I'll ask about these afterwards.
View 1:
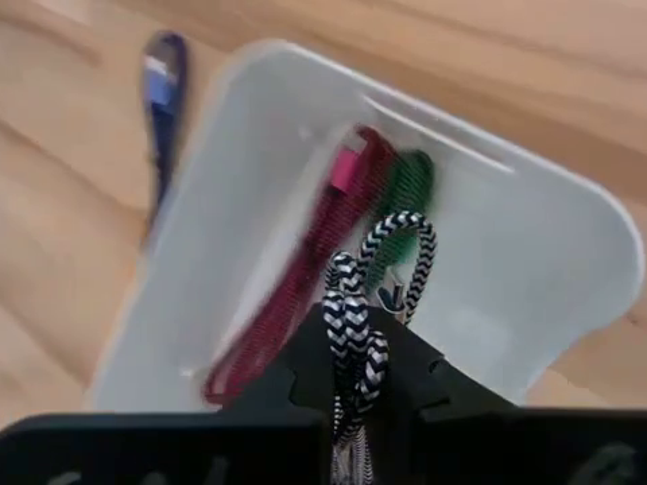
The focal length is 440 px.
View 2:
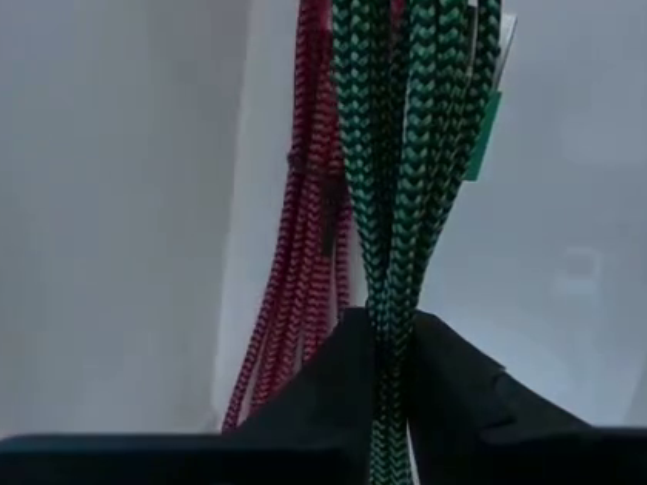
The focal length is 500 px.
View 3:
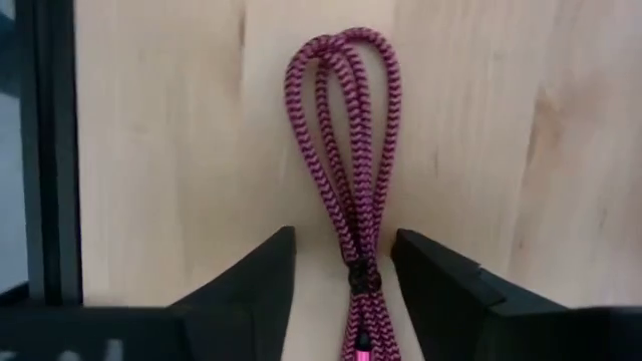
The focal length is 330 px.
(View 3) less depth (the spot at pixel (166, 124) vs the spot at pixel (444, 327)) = spot at pixel (444, 327)
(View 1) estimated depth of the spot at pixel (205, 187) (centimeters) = 25.8
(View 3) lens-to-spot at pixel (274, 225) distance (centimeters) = 10.4
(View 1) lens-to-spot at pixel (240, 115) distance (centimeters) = 24.7
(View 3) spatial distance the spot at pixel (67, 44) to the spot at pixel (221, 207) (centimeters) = 6.8
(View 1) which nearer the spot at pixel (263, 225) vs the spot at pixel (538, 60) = spot at pixel (538, 60)
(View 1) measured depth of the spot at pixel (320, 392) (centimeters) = 6.4
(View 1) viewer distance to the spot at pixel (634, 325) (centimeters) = 18.3
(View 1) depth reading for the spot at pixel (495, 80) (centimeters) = 20.0
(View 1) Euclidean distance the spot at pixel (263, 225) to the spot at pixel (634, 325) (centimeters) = 17.7
